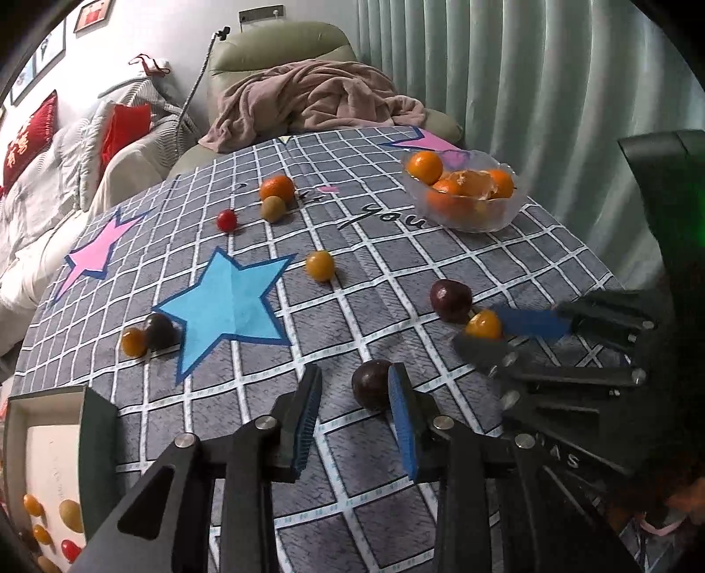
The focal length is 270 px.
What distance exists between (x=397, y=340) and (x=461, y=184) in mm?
159

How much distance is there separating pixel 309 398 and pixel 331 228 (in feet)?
0.590

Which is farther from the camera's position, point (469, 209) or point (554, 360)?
point (469, 209)

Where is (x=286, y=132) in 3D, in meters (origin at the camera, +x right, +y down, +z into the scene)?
(-0.230, -0.562, 0.760)

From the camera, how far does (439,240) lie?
23.0 centimetres

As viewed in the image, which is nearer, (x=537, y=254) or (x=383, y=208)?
(x=537, y=254)

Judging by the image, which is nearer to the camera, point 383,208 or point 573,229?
point 383,208

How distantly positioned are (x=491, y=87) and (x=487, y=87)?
1.5 cm

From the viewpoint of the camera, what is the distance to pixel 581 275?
7.69 inches

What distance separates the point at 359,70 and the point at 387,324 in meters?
0.998

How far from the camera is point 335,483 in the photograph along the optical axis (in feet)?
0.371

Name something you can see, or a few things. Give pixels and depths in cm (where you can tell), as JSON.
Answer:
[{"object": "kiwi", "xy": [272, 208], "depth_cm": 24.9}, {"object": "white box", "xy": [43, 441]}, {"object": "blanket", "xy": [317, 97], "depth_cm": 67.5}, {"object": "glass bowl", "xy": [494, 214]}, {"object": "red tomato", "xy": [226, 219], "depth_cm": 24.5}, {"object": "dark purple fruit", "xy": [372, 385], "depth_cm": 12.7}]

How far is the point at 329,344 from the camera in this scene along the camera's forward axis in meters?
0.166

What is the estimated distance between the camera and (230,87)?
605mm

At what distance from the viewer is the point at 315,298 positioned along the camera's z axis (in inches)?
7.54

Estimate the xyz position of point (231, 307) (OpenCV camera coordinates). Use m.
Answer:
(-0.093, 0.005, 0.189)

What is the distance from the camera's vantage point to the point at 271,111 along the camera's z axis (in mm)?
662

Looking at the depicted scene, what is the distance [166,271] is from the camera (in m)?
0.223
